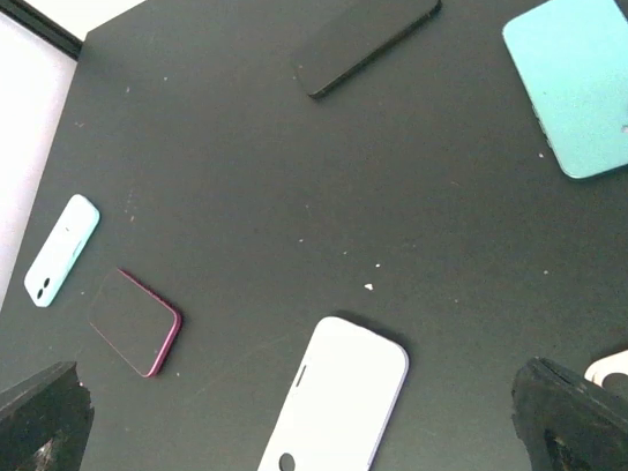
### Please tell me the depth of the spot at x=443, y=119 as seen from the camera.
The camera is 37.0 cm from the spot at x=443, y=119.

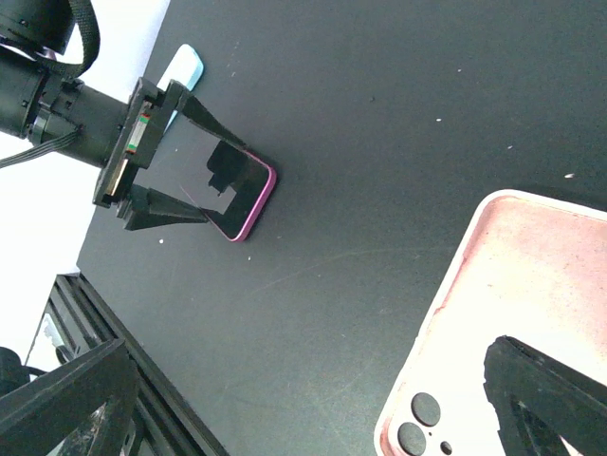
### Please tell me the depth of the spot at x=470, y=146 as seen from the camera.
The camera is 20.7 cm from the spot at x=470, y=146.

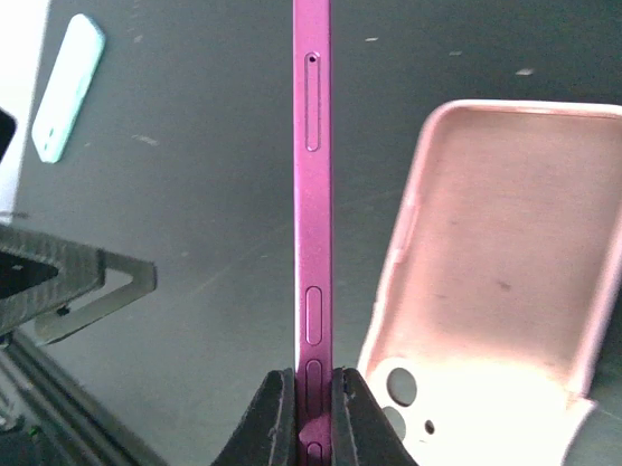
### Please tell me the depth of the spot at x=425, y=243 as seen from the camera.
The camera is 18.4 cm from the spot at x=425, y=243.

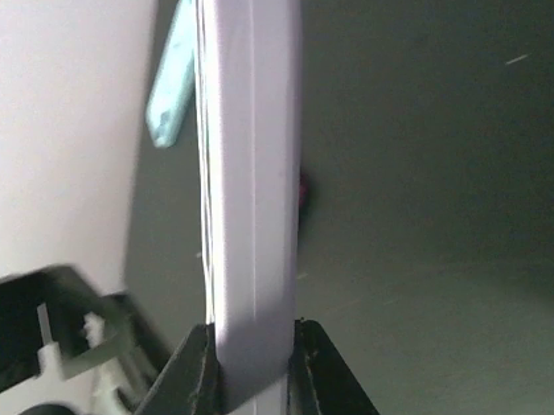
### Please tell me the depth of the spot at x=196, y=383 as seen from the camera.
The camera is 6.9 cm from the spot at x=196, y=383.

